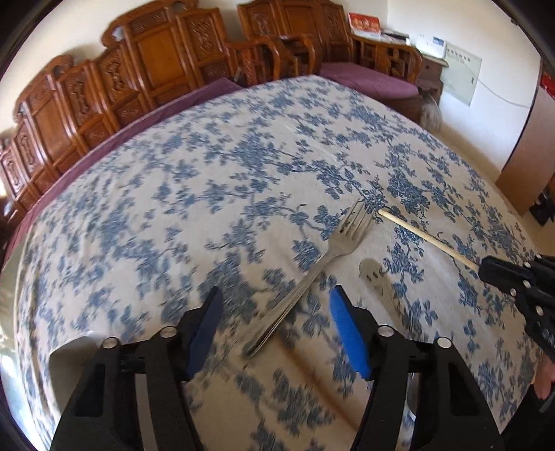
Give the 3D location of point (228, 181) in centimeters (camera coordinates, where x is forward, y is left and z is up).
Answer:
(25.3, 6.1, 6.7)

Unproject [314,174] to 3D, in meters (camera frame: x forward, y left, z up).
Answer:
(0.246, -0.045, 0.074)

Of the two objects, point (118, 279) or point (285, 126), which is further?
point (285, 126)

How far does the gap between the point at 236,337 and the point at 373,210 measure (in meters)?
0.182

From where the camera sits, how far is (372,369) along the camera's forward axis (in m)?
0.061

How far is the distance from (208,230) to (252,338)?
11.9 cm

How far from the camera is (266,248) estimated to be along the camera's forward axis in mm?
198

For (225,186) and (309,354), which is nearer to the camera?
(309,354)

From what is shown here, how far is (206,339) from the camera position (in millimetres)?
85

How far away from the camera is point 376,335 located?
73 millimetres

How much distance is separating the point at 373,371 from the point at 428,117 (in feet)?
5.688

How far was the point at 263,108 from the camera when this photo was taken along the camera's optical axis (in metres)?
0.366

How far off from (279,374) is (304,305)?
0.060 metres

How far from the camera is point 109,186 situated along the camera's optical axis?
0.963ft

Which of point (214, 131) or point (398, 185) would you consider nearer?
point (398, 185)

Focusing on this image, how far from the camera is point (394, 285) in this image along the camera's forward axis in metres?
0.165

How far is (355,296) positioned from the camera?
0.165m

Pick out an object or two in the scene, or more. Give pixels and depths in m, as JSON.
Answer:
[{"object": "blue-flowered tablecloth", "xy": [194, 180], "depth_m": 0.262}, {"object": "steel fork", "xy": [312, 274], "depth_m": 0.180}]
